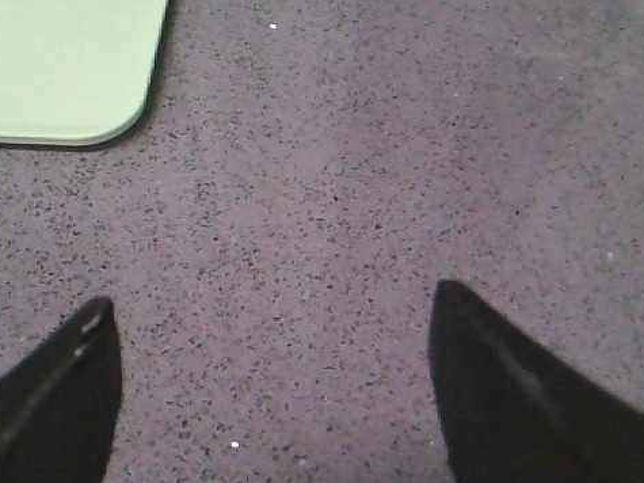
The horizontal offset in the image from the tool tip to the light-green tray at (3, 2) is 7.1 inches left.
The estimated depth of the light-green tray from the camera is 17.6 inches.
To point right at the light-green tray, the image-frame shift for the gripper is up.
